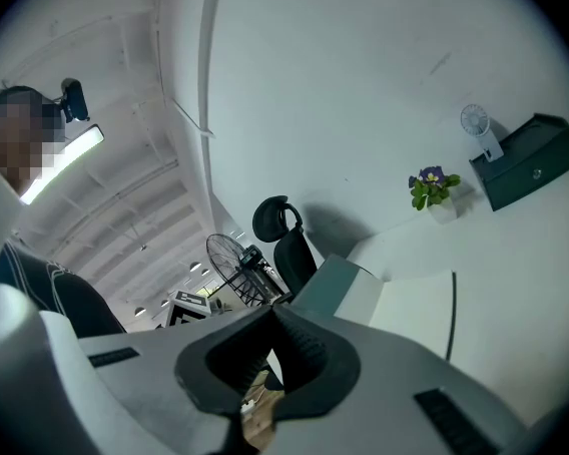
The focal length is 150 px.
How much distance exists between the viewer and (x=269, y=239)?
0.57 m

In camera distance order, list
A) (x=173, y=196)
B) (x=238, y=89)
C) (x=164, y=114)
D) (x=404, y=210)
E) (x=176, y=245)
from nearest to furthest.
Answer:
(x=404, y=210)
(x=238, y=89)
(x=164, y=114)
(x=173, y=196)
(x=176, y=245)

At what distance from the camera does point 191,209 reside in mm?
3753

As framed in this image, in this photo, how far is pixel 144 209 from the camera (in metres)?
2.62

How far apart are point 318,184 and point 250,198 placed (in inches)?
27.22

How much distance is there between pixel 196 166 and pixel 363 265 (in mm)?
1983

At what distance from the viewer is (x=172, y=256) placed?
408.7cm

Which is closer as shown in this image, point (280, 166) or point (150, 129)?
point (280, 166)

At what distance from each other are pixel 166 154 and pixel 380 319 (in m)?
3.13

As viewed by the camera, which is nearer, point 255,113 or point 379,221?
point 379,221

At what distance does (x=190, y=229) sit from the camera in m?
4.04

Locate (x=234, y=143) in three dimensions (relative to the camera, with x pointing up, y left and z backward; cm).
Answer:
(56.2, 32.8, -90.3)

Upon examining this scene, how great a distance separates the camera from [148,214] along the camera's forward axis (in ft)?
8.88

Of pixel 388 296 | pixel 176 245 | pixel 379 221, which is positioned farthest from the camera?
pixel 176 245

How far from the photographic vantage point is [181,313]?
0.17 metres

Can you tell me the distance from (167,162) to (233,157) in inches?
81.04

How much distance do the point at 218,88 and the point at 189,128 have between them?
701 mm

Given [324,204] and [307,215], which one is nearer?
[324,204]

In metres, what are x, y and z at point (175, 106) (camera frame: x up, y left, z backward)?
(1.202, 1.063, -1.042)

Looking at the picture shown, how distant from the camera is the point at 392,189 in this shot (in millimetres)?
433

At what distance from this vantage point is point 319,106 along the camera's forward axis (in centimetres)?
43.1

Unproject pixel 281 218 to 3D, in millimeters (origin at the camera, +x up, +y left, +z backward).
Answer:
(37, 11, -657)

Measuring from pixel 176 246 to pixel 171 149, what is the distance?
308.8 cm
